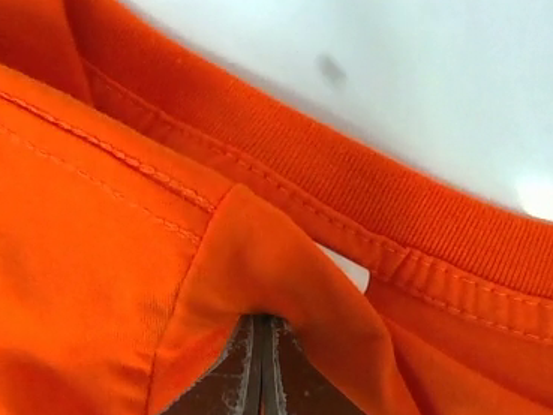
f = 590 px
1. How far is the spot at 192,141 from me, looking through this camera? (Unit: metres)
Approximately 0.144 metres.
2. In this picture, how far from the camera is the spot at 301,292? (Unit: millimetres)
Approximately 130 millimetres.
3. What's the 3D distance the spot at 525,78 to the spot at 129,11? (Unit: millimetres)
Approximately 93 millimetres.
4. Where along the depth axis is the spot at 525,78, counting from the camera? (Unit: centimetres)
Approximately 12.9 centimetres.
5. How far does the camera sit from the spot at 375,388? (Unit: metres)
Approximately 0.134 metres.
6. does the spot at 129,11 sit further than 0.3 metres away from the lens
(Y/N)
N.
